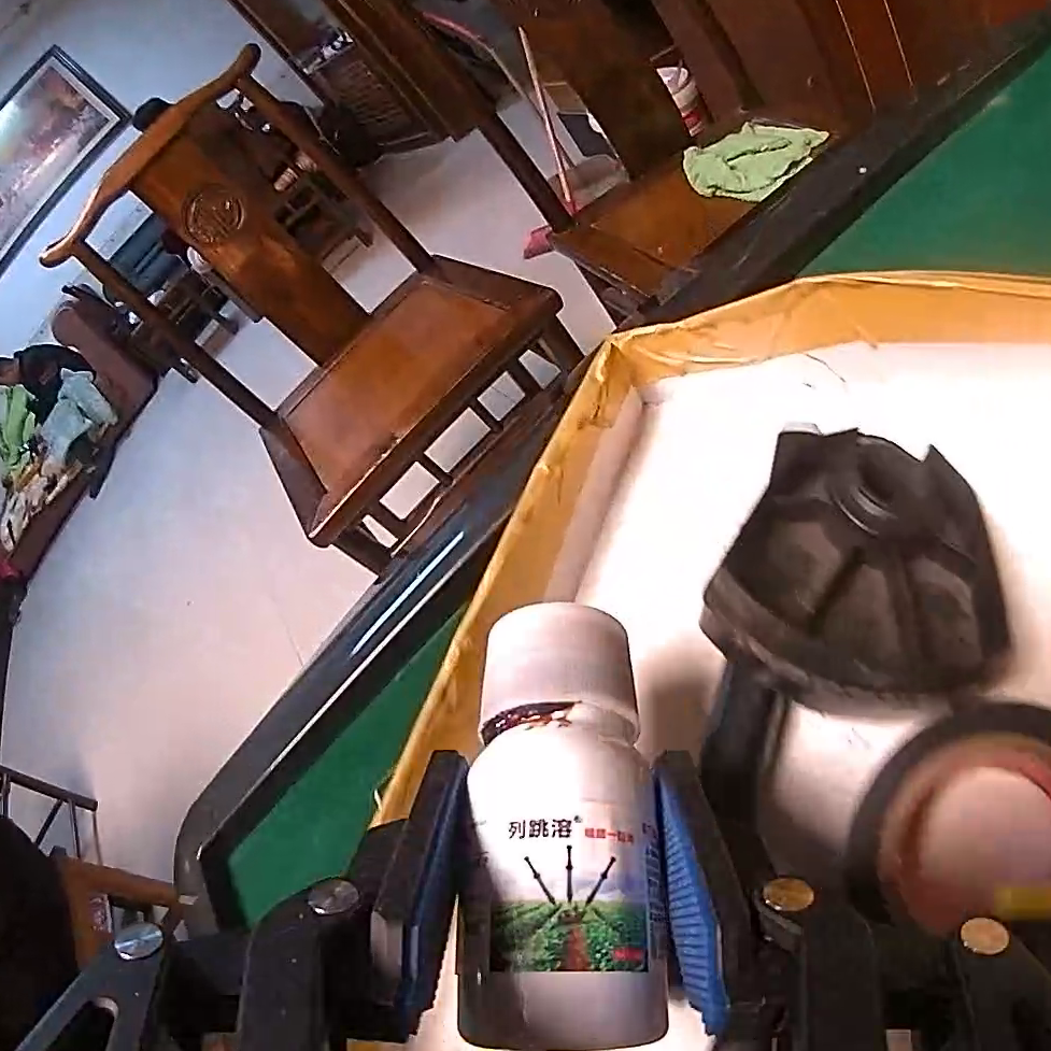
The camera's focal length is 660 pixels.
How about the white bottle at x=560, y=937, does it exceed 15 mm across? True or false?
Answer:
true
